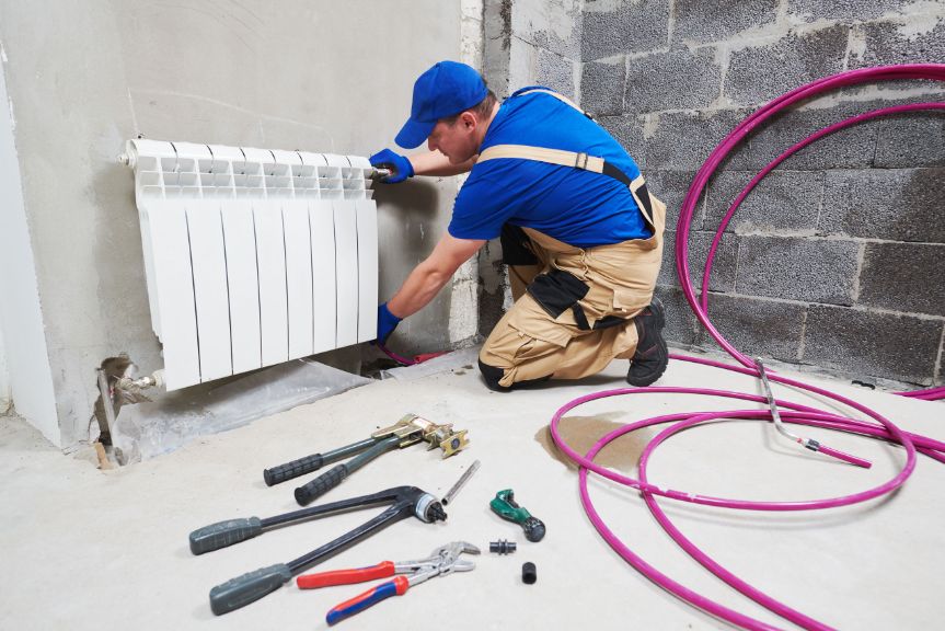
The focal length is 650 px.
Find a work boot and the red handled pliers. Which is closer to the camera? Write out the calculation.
Work boot: at (648, 347), depth ≈ 179.5 cm
Red handled pliers: at (385, 570), depth ≈ 101.0 cm
Comparison: 101.0 < 179.5
Closer to the camera: red handled pliers
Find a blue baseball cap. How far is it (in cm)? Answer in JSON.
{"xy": [440, 100], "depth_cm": 154.5}
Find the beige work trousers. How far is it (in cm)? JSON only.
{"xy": [563, 333], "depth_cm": 174.4}
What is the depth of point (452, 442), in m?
1.36
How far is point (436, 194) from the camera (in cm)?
201.4
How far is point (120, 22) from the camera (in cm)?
129.7
